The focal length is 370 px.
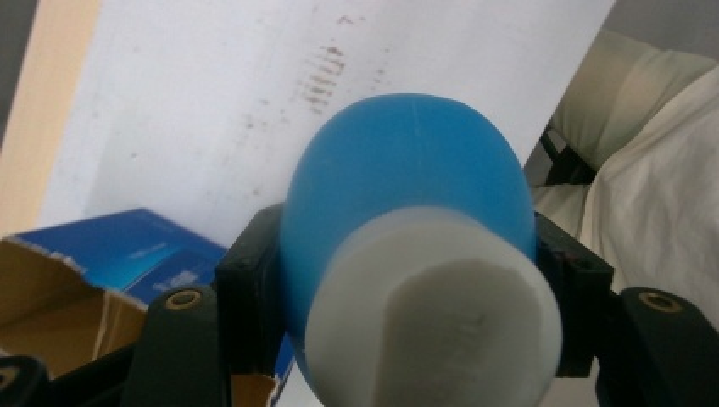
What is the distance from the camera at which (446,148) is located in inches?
3.10

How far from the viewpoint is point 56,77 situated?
0.43m

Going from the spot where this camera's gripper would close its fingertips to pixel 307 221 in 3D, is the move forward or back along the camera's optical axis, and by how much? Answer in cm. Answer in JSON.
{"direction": "back", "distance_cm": 3.4}

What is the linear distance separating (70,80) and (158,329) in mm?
509

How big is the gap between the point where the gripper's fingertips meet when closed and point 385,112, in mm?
39

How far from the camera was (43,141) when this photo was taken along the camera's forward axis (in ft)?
1.47

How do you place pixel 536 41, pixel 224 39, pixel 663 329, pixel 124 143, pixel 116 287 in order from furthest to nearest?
pixel 124 143 → pixel 224 39 → pixel 536 41 → pixel 116 287 → pixel 663 329

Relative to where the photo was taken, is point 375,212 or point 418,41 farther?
point 418,41

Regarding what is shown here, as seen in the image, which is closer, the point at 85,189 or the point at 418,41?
the point at 418,41

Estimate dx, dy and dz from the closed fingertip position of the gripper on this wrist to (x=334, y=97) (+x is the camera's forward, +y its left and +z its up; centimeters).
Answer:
(29.0, 3.5, 12.2)

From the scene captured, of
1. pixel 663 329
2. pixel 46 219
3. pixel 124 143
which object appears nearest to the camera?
pixel 663 329

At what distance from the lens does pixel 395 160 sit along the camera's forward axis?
7.6 centimetres

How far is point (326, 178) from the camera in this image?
0.262ft

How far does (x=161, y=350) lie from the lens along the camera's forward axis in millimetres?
57

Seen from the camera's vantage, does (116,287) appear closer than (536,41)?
Yes

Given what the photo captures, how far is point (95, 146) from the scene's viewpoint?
0.44 metres

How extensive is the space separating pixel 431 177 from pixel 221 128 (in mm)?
395

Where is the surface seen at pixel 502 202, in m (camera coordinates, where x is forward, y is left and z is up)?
(0.079, -0.031, 0.000)

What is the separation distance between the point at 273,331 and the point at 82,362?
36.5 centimetres

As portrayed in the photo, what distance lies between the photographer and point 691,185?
1.361 feet

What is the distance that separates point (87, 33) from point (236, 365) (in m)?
0.50

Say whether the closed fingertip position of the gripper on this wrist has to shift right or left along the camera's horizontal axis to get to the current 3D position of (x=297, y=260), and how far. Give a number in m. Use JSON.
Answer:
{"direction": "left", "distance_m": 0.024}

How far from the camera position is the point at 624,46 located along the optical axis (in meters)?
0.49

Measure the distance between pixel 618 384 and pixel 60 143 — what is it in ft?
1.87

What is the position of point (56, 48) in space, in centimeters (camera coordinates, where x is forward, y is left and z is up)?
(42.7, 35.2, 18.1)

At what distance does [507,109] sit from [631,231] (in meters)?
0.23

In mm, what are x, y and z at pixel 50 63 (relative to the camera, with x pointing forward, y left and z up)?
(431, 363, 165)
